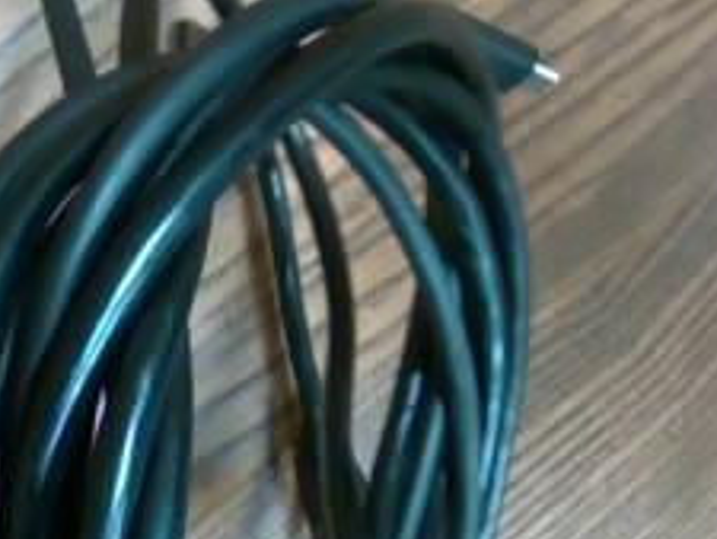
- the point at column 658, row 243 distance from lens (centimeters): 27.0
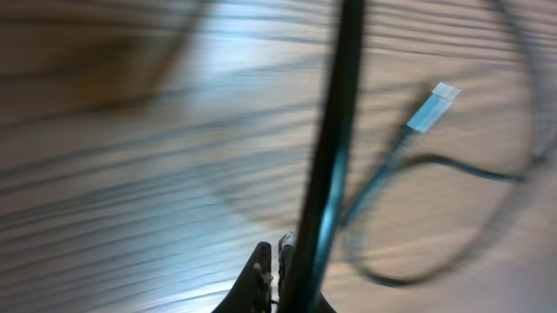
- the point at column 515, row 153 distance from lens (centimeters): 20.4
